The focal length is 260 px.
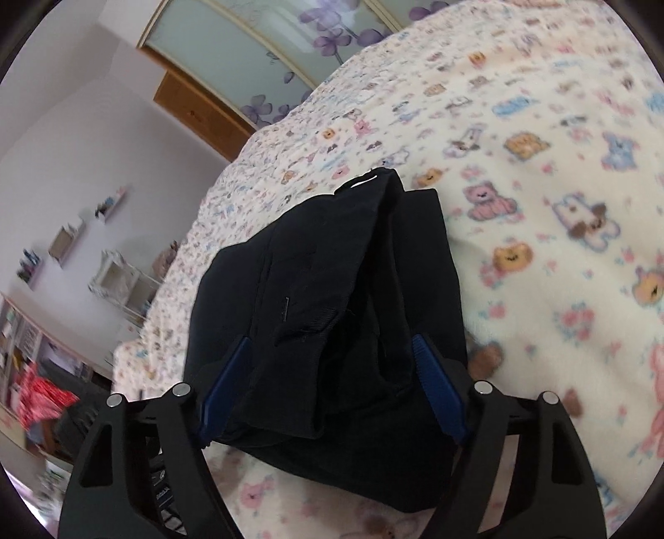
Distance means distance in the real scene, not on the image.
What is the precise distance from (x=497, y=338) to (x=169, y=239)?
2.923 meters

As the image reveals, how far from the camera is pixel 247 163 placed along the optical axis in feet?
2.974

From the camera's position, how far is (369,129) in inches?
12.57

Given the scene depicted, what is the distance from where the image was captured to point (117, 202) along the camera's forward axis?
1.906m

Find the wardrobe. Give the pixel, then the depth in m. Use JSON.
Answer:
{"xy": [270, 54], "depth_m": 1.502}

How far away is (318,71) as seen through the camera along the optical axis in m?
1.618

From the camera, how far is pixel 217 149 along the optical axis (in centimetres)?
301.9

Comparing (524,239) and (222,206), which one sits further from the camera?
(222,206)

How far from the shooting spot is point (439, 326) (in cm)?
11.9

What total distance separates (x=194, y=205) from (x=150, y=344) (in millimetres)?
2611

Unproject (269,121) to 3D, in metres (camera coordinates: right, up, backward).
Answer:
(-0.592, 1.418, -2.102)

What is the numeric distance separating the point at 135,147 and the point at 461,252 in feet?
11.367

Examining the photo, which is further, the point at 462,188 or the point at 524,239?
the point at 462,188

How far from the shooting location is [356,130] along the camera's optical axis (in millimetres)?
348

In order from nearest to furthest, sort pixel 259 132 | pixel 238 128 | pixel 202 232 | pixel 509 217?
pixel 509 217 → pixel 202 232 → pixel 259 132 → pixel 238 128

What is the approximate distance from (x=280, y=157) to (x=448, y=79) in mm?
515

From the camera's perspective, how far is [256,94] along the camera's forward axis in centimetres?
185.9

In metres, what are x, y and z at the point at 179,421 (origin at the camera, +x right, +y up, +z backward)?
(-0.042, -0.042, -0.052)
